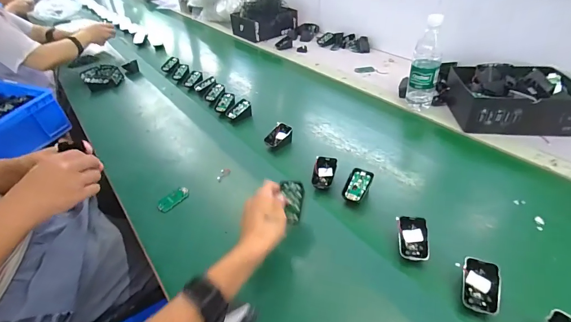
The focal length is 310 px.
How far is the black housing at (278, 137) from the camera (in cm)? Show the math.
Edges: (290, 126), (270, 148)
Physical size ≈ 7.1 cm
Size in the image = sqrt((290 - 270)^2 + (148 - 126)^2) = 30 px
Depth = focal length * physical size / size in the image = 310 * 7.1 / 30 = 73.4 cm
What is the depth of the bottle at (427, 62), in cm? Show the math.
Edges: (436, 13), (417, 111)
Physical size ≈ 24.3 cm
Size in the image = sqrt((436 - 417)^2 + (111 - 13)^2) = 100 px
Depth = focal length * physical size / size in the image = 310 * 24.3 / 100 = 75.3 cm
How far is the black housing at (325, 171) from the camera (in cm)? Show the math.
Edges: (327, 157), (320, 189)
Physical size ≈ 6.7 cm
Size in the image = sqrt((327 - 320)^2 + (189 - 157)^2) = 33 px
Depth = focal length * physical size / size in the image = 310 * 6.7 / 33 = 62.9 cm
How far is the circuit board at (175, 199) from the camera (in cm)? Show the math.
Edges: (158, 209), (188, 189)
Physical size ≈ 7.4 cm
Size in the image = sqrt((188 - 158)^2 + (209 - 189)^2) = 36 px
Depth = focal length * physical size / size in the image = 310 * 7.4 / 36 = 63.7 cm
